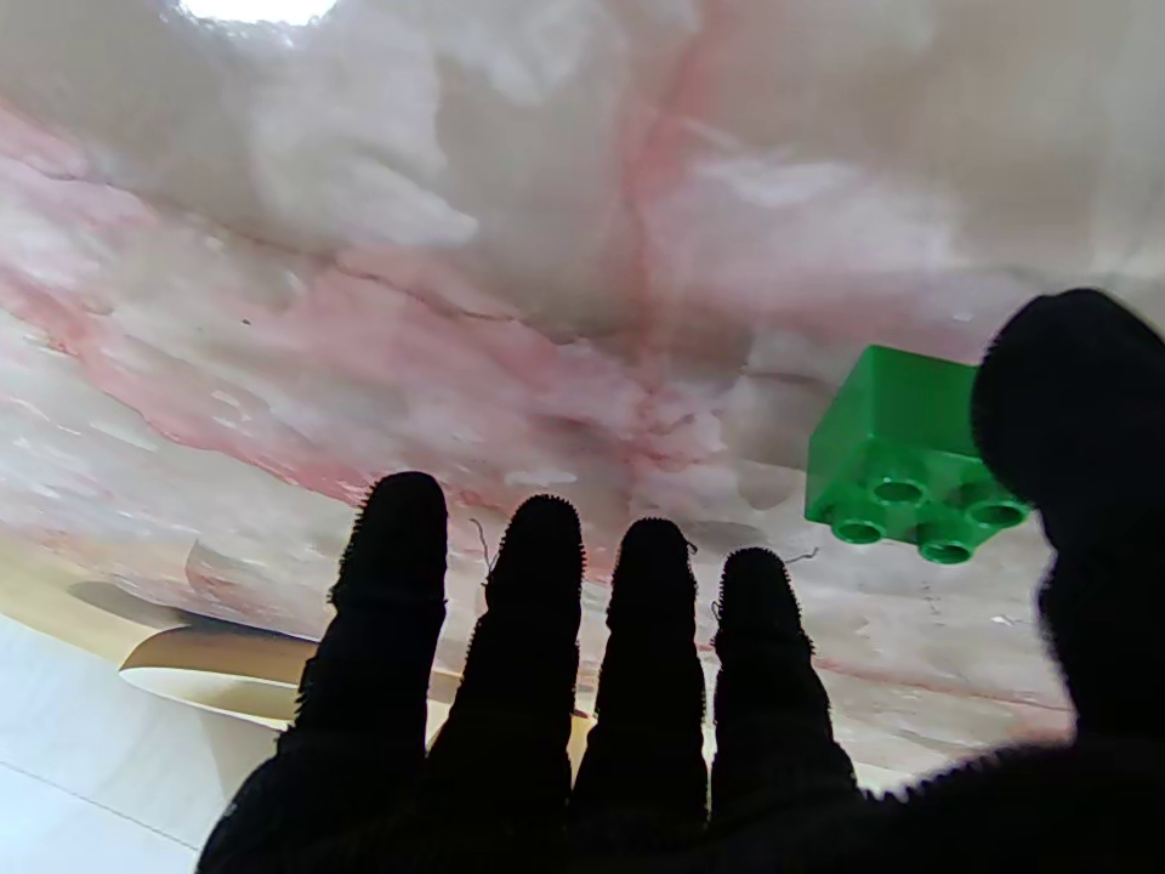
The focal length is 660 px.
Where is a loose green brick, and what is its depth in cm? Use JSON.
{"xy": [904, 455], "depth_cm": 10.5}
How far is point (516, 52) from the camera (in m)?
0.086
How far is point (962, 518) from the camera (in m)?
0.111
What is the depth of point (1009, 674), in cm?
22.7
